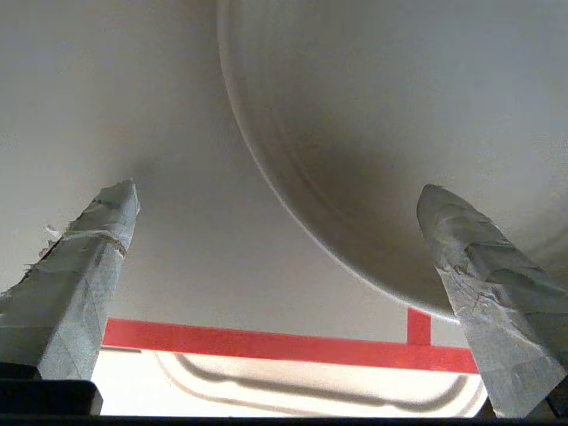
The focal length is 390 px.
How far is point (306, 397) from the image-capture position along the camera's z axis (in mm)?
226

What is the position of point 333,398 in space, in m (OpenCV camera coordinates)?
(0.029, 0.110, 0.227)

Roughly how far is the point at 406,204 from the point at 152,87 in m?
0.102

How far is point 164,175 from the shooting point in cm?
12.6

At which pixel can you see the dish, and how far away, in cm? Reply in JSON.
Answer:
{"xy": [429, 136], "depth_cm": 15.3}

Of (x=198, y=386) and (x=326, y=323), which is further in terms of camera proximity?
(x=198, y=386)

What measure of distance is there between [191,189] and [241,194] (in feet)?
0.057

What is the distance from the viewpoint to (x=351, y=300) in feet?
0.455

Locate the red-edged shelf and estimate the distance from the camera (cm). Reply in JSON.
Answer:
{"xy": [258, 347], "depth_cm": 12.7}

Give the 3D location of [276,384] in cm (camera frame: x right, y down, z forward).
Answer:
(-0.5, 10.1, 22.5)

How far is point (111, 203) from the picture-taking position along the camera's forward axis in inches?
4.18

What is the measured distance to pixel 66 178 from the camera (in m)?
0.116

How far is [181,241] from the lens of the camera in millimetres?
126

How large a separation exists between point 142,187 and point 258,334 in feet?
0.205

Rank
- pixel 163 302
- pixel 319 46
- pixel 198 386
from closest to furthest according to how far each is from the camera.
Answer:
1. pixel 163 302
2. pixel 319 46
3. pixel 198 386

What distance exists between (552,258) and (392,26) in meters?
0.108

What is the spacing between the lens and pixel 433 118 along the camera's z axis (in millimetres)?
154

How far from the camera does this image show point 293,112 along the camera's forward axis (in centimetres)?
14.3

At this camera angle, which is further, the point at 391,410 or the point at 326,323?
the point at 391,410
